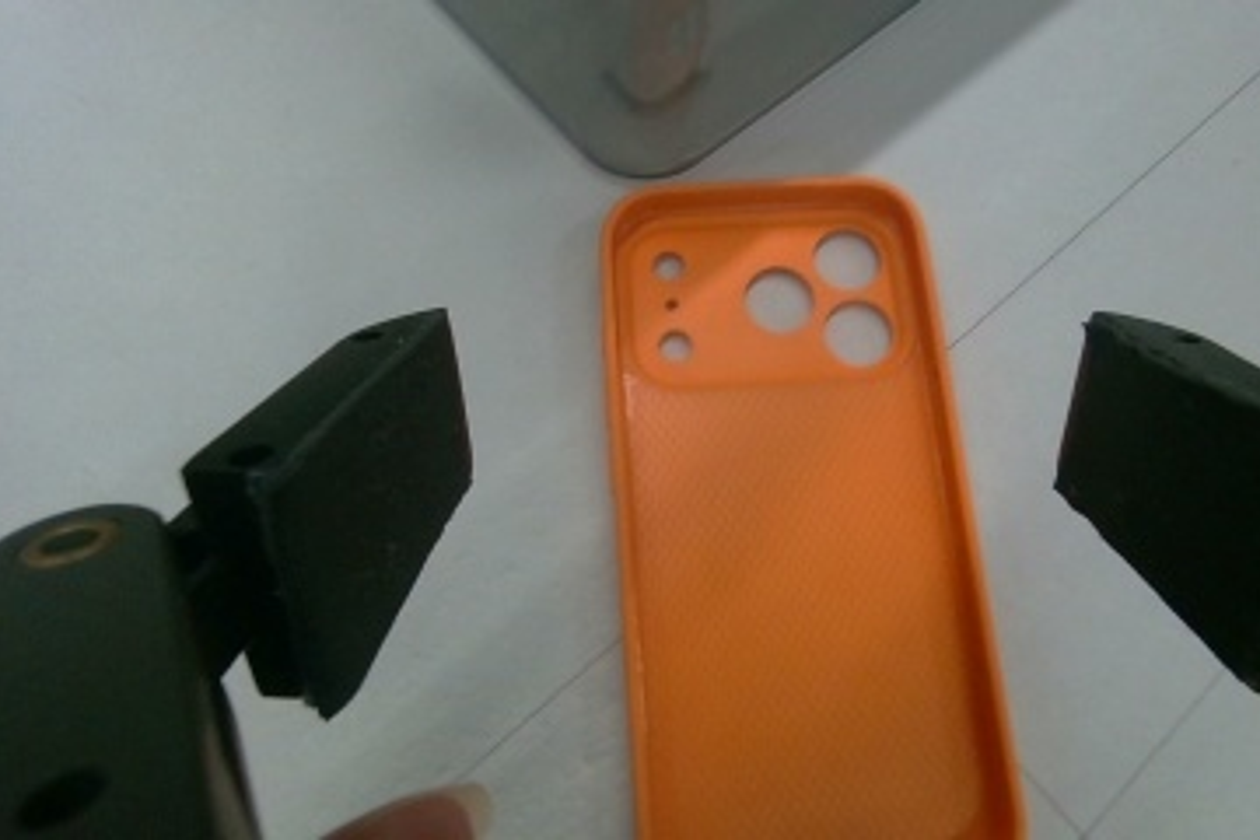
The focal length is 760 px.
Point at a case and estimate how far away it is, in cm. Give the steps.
Pixel: (796, 509)
Opposite edges: (616, 528), (972, 504)
Span in pixels = √((972 − 616)² + (528 − 504)²) = 357 px
Physical span ≈ 7.7 cm
Depth = focal length × physical span ÷ span in pixels = 760 × 7.7 ÷ 357 = 16.4 cm
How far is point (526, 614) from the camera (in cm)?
15.9
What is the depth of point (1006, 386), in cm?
18.0
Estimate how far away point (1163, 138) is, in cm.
20.3
